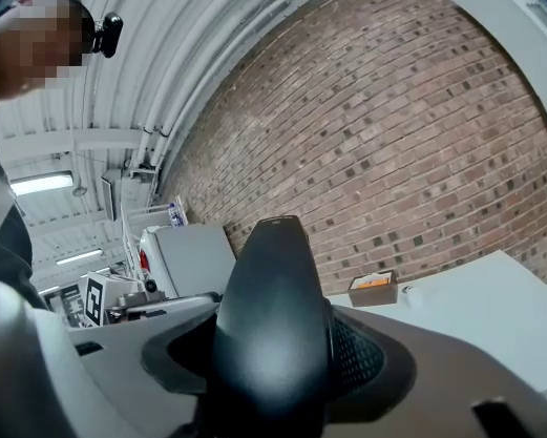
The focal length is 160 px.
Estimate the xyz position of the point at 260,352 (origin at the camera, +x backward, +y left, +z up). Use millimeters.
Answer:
(-67, 7, -70)

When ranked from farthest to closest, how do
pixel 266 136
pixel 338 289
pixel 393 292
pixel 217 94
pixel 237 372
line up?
1. pixel 217 94
2. pixel 266 136
3. pixel 338 289
4. pixel 393 292
5. pixel 237 372

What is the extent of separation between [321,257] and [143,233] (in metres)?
1.101

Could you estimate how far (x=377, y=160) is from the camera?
2.032 feet

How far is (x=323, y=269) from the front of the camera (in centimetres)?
85.4

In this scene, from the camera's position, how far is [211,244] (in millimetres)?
1089

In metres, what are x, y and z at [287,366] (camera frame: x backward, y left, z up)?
(-0.060, -0.006, -0.073)

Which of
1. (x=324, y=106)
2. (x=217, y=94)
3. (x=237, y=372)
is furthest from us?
(x=217, y=94)

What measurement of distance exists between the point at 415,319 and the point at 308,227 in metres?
0.657

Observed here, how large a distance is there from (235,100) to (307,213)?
1.010 metres

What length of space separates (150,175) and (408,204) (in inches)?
104.78

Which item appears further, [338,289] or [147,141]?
[147,141]

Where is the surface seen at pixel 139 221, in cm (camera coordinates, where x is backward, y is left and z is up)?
(-129.4, 131.5, 0.0)

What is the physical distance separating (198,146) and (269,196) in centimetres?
97.4

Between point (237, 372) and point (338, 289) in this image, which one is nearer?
point (237, 372)

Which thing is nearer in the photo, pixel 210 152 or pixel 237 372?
pixel 237 372

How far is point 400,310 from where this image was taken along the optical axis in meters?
0.439

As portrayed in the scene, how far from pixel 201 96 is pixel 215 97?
0.169m

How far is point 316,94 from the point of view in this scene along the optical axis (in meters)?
0.719

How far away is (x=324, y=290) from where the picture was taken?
86.6cm

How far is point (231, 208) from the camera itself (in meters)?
1.238

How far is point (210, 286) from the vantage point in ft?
3.082

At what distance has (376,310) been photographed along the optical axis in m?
0.517
